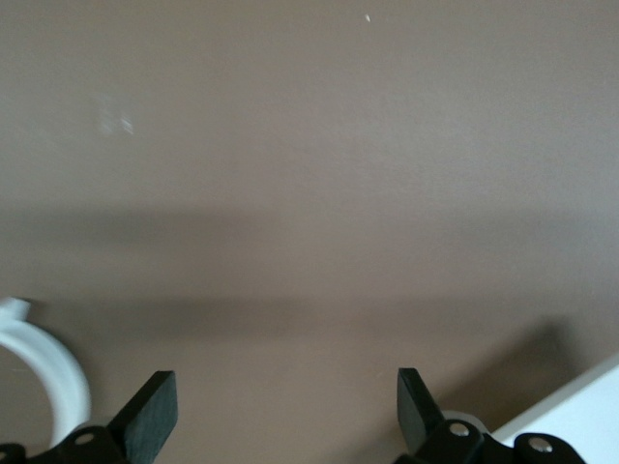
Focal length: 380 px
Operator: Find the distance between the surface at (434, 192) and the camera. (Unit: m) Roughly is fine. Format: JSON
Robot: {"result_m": 0.33}
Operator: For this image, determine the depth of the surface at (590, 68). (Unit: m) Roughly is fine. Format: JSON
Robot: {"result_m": 0.32}
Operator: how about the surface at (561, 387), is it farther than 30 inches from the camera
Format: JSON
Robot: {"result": false}
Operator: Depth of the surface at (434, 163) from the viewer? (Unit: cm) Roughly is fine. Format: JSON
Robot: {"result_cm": 32}
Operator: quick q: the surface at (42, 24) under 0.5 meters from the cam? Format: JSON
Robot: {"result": true}
